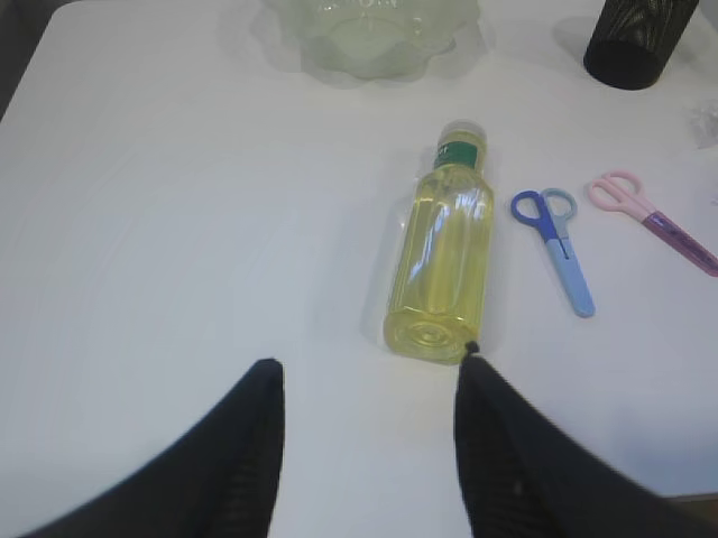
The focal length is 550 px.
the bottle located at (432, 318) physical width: 58 millimeters.
